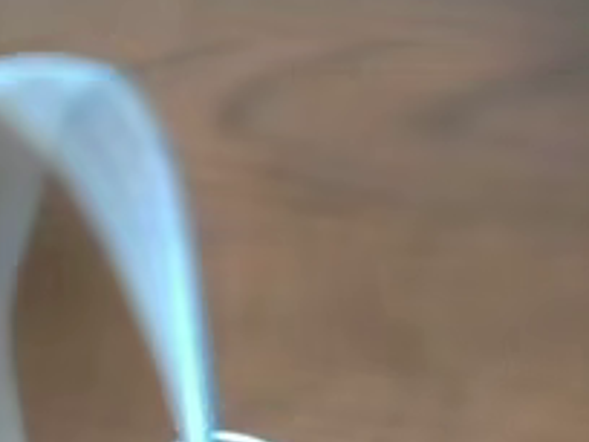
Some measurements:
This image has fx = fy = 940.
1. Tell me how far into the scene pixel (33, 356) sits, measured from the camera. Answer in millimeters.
Roughly 459 mm from the viewpoint.
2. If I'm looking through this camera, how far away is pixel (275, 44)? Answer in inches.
19.8 in from the camera.
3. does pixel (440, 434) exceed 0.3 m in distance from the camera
yes
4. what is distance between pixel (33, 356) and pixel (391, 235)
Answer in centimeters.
It's about 18.6 cm.
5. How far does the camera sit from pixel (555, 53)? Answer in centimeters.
Roughly 47.2 cm.
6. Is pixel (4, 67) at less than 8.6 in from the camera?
no
